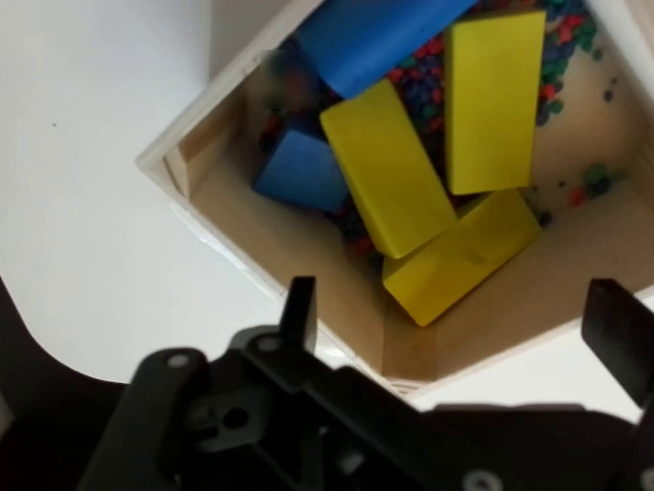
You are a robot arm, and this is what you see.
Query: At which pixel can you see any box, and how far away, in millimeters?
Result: (630, 238), 178 millimetres
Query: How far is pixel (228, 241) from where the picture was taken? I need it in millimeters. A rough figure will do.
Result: 173
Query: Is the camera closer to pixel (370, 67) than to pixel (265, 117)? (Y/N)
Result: Y
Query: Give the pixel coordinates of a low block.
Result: (464, 262)
